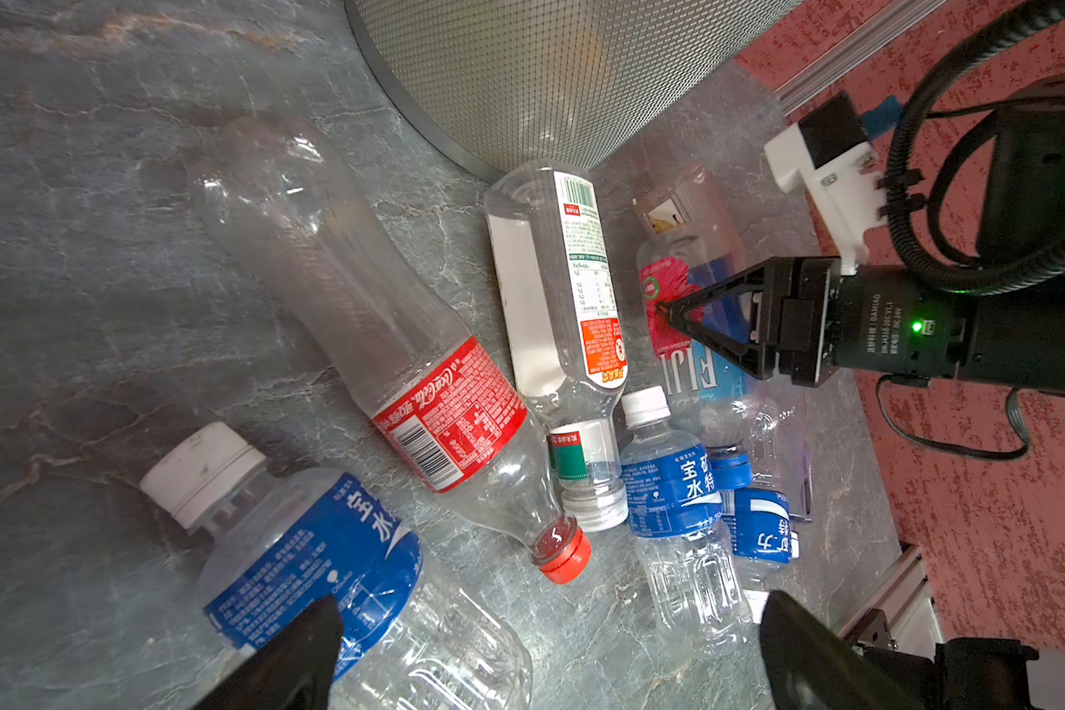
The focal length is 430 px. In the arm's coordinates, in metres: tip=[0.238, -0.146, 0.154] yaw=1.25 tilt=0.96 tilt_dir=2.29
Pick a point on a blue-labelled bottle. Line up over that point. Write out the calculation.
Blue-labelled bottle: pixel (315, 556)
Where the gripper would land: (413, 583)
Offset right in the picture ~ -0.034 m
Offset up in the picture ~ 0.010 m
Picture right, in the arm's axes = (cos(yaw), sin(yaw)) = (cos(1.25), sin(1.25)) = (0.315, 0.949)
Picture up, in the arm's axes = (-sin(yaw), cos(yaw)) = (-0.949, 0.315)
Move = offset right * picture right + offset up * picture up = -0.034 * (0.315, 0.949) + 0.010 * (-0.949, 0.315) = (-0.020, -0.029) m
New position = tip + move = (0.238, -0.146) + (-0.020, -0.029) = (0.218, -0.175) m
Length of the move = sqrt((-0.020)**2 + (-0.029)**2) = 0.035 m
Lined up before the move (within 0.02 m)? 0.035 >= 0.02, so no
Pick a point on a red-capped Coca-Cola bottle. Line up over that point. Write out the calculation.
Red-capped Coca-Cola bottle: pixel (408, 366)
Where the gripper would land: (413, 583)
Offset right in the picture ~ -0.008 m
Offset up in the picture ~ 0.081 m
Picture right, in the arm's axes = (cos(yaw), sin(yaw)) = (cos(1.25), sin(1.25)) = (0.315, 0.949)
Picture up, in the arm's axes = (-sin(yaw), cos(yaw)) = (-0.949, 0.315)
Move = offset right * picture right + offset up * picture up = -0.008 * (0.315, 0.949) + 0.081 * (-0.949, 0.315) = (-0.079, 0.018) m
New position = tip + move = (0.238, -0.146) + (-0.079, 0.018) = (0.159, -0.128) m
Length of the move = sqrt((-0.079)**2 + 0.018**2) = 0.081 m
Lined up before the move (within 0.02 m)? 0.081 >= 0.02, so no
